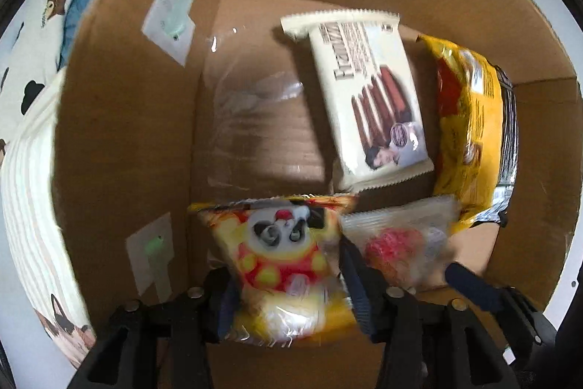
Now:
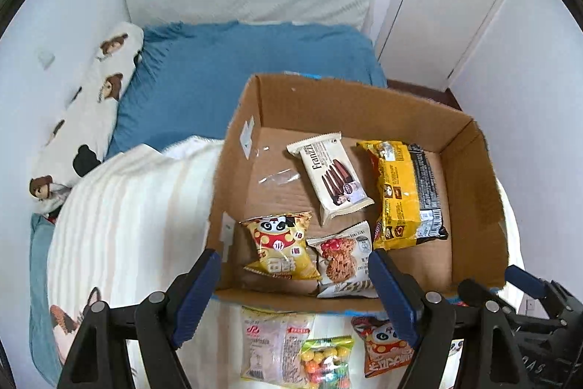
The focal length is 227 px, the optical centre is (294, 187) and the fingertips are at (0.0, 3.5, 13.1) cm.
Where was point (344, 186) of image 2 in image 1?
[393, 130]
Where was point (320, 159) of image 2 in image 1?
[353, 58]
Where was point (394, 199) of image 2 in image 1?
[473, 167]
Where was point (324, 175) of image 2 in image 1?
[357, 95]
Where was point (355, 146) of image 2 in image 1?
[414, 42]
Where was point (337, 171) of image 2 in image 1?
[385, 94]
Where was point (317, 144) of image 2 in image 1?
[351, 26]
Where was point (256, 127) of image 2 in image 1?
out of view
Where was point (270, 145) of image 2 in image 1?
[243, 22]
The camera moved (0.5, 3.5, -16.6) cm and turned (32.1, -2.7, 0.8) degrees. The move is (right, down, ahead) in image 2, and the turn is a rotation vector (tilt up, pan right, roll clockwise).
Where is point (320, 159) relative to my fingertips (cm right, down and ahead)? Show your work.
In image 1: (353, 58)
Lens distortion: too large to triangulate
Depth by eye ~ 29.8 cm
Right of the camera = (x - centre x) * depth / focal length = (320 - 294) * 29.8 / 227 = 3.4 cm
Down from the camera = (y - centre y) * depth / focal length = (159 - 187) * 29.8 / 227 = -3.7 cm
From the fingertips = (right, down, depth) - fingertips = (3.4, -3.7, 29.8) - (0.0, 3.5, 13.1) = (3.4, -7.2, 16.7) cm
Would the fingertips close on that exact spot? no
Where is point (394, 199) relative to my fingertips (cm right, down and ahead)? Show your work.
In image 1: (473, 167)
Lens distortion: too large to triangulate
Depth by eye ~ 27.3 cm
Right of the camera ~ 13.0 cm
Down from the camera ~ 1.5 cm
From the fingertips = (right, down, depth) - fingertips = (13.0, 1.5, 27.3) - (0.0, 3.5, 13.1) = (13.0, -2.0, 14.2) cm
Would the fingertips close on that exact spot? no
